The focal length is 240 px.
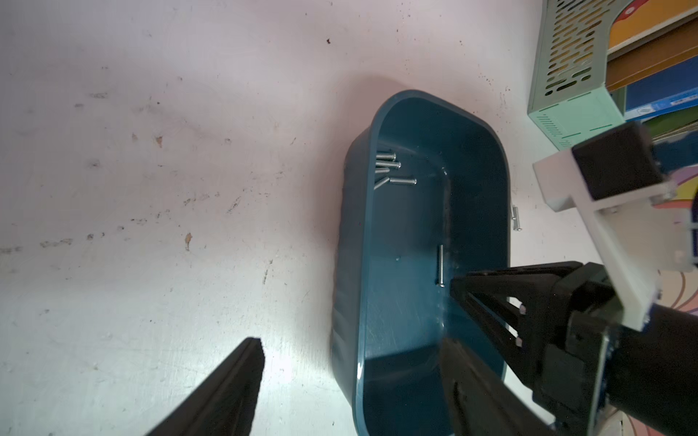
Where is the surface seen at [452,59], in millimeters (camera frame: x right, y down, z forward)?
(127, -178, 299)

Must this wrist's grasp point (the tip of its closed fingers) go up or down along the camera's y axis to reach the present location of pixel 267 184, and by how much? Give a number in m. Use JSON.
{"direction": "up", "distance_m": 0.071}

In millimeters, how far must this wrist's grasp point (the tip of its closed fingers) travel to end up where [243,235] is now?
118

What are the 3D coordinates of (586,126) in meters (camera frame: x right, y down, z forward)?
(0.362, -0.125, 0.372)

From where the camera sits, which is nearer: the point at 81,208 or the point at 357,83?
the point at 81,208

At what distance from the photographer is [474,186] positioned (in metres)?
0.261

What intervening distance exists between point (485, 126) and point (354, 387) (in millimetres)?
221

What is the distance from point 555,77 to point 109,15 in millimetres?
515

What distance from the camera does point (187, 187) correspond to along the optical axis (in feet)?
0.530

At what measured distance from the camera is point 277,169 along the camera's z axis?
0.190 meters

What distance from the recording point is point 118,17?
0.148m

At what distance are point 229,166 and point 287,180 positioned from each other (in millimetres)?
42

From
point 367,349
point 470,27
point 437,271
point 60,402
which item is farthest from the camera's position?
point 470,27

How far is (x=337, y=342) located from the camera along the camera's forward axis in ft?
0.608

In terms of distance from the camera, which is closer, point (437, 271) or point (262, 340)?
point (262, 340)

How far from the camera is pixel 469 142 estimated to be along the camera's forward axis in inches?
9.53

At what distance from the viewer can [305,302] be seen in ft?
0.647

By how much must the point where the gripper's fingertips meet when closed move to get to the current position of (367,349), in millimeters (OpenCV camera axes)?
(17, 65, 126)

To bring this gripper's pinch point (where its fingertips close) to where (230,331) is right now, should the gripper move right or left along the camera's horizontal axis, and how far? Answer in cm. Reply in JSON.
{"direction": "left", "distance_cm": 8.3}

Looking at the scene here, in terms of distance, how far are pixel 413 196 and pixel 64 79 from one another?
26.3 centimetres

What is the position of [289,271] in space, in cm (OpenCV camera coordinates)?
(-4.7, 4.3, 19.2)

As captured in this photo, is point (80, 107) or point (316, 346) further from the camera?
point (316, 346)

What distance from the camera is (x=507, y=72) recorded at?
0.361 meters

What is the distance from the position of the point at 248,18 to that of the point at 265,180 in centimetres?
11.6

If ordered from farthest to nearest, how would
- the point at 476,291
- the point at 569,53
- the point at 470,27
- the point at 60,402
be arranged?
the point at 569,53 → the point at 470,27 → the point at 476,291 → the point at 60,402

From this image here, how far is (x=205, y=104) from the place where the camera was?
16.9cm

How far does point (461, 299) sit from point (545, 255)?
0.944ft
